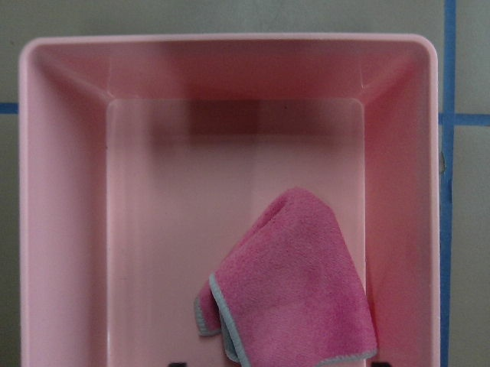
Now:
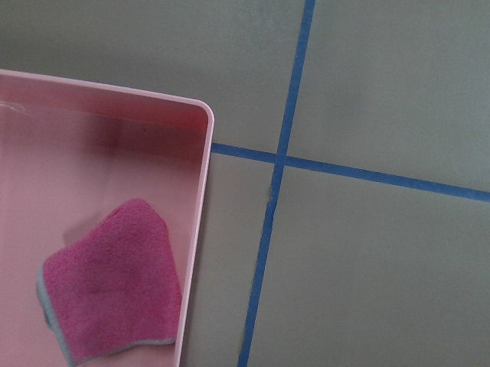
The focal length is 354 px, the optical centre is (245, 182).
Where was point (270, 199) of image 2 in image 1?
[445, 166]
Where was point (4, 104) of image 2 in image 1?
[120, 103]
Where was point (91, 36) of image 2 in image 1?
[209, 11]
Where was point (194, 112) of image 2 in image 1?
[387, 61]
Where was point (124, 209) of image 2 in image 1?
[290, 200]
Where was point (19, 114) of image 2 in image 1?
[140, 111]
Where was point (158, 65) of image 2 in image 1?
[290, 32]
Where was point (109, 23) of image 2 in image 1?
out of view
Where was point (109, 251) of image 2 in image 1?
[286, 253]
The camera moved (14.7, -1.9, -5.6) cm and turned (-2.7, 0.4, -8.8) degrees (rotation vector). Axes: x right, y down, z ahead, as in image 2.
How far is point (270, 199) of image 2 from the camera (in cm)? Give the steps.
In image 1: (445, 166)
Lens distortion: small
With the camera's turn undone = (445, 166) rotated by (2.7, -0.4, 8.8) degrees = (443, 180)
Shift in x = 443 - 270 = 173 px
Pixels from centre = 443 - 245 = 198 px
Depth = (focal length * move right - pixels from centre * move ahead) / shift = (354 * 14.7 - 198 * (-5.6)) / 173 = (5203.8 - (-1108.8)) / 173 = 6312.6 / 173 = 36.5 cm
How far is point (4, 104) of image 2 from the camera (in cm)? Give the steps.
In image 1: (120, 103)
Lens distortion: small
With the camera's turn undone = (120, 103) rotated by (2.7, -0.4, 8.8) degrees = (131, 66)
Shift in x = 131 - 4 = 127 px
Pixels from centre = 131 - 245 = -114 px
Depth = (focal length * move right - pixels from centre * move ahead) / shift = (354 * 14.7 - (-114) * (-5.6)) / 127 = (5203.8 - 638.4) / 127 = 4565.4 / 127 = 35.9 cm
